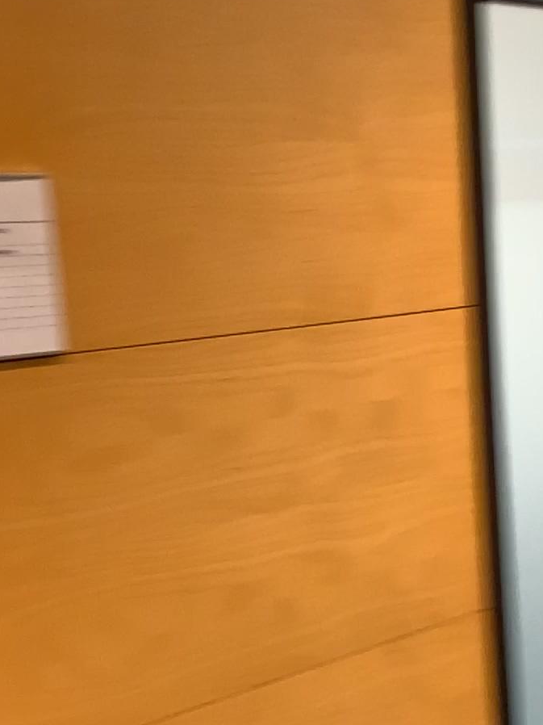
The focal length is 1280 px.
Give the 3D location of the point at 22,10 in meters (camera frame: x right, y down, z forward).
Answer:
(-0.30, -0.42, 1.58)

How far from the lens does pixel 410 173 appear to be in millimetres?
2066

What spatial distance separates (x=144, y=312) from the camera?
170 cm

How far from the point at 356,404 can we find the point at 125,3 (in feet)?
2.21

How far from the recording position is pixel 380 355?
202cm

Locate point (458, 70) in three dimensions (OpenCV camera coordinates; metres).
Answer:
(0.30, -0.46, 2.14)

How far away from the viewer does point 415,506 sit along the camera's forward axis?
81.9 inches

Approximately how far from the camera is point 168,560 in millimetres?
1720

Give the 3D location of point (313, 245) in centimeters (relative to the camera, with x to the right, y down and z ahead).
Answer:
(6, -17, 192)

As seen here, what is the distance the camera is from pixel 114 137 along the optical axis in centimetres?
167

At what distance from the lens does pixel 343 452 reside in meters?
1.96

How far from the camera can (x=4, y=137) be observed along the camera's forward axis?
5.08ft

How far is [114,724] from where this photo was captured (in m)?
1.65
